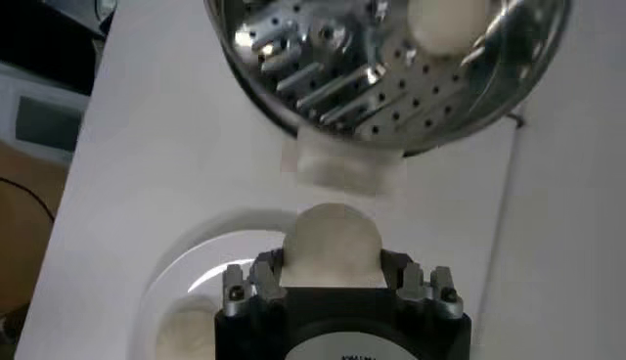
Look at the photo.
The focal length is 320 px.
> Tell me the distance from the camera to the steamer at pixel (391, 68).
Somewhere near 12.2 inches.
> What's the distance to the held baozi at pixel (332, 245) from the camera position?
It's 9.1 inches away.
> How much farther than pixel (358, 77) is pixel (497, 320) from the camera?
Pixel (497, 320) is 6.4 inches farther back.
